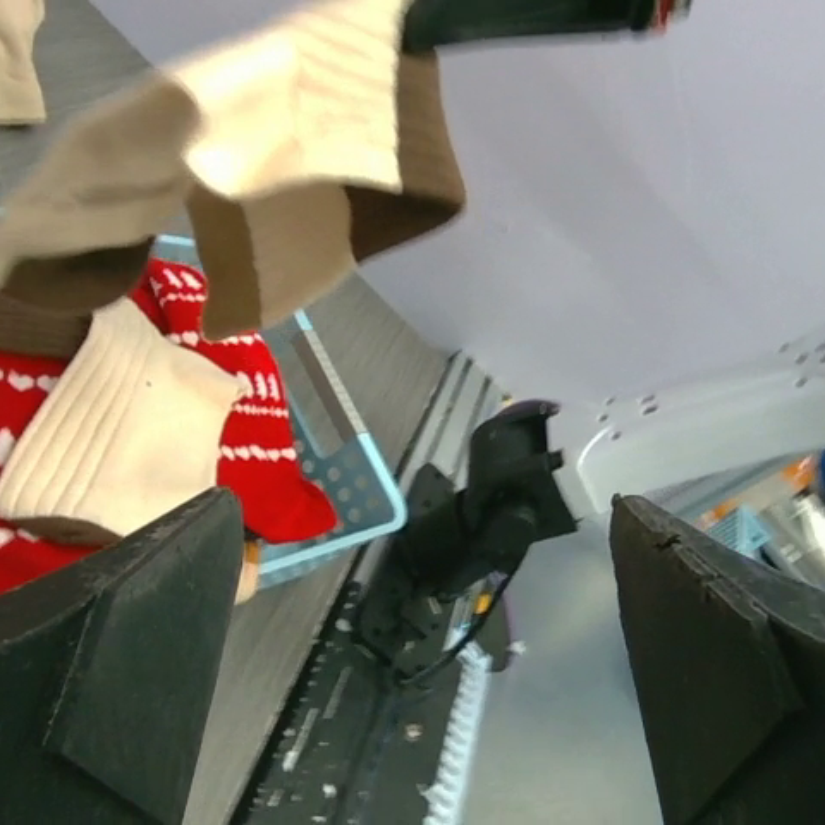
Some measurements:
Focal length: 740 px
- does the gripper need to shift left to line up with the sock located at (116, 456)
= yes
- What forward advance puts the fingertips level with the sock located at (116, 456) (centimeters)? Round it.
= 10
